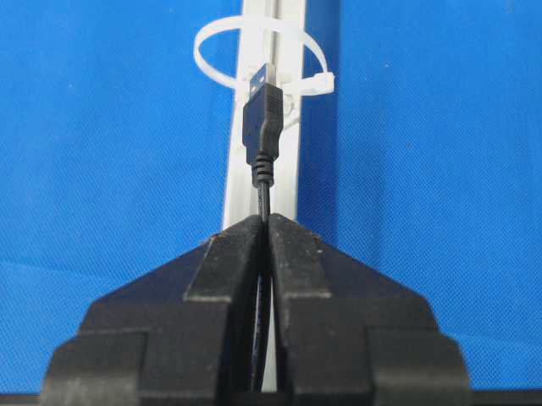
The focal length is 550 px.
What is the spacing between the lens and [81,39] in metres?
0.28

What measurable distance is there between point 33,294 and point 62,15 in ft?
0.47

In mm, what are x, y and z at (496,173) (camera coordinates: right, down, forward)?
(113, -18, 271)

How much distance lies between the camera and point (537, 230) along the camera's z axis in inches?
10.31

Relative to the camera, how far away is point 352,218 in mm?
255

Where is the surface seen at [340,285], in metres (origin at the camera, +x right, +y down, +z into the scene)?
(0.013, 0.014, 0.100)

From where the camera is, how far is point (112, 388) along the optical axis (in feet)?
0.26

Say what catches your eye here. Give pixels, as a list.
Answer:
- wire (263, 197)

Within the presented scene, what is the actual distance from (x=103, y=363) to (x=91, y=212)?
174mm

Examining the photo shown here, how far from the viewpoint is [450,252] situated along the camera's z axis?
0.832ft

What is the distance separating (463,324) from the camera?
24.2 centimetres

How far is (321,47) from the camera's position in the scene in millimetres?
287

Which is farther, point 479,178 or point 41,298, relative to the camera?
point 479,178

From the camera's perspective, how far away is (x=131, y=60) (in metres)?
0.27

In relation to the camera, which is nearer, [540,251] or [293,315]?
[293,315]

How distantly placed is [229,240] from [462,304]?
0.15 meters

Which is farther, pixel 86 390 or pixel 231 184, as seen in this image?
pixel 231 184

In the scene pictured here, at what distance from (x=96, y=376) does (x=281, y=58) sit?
200mm
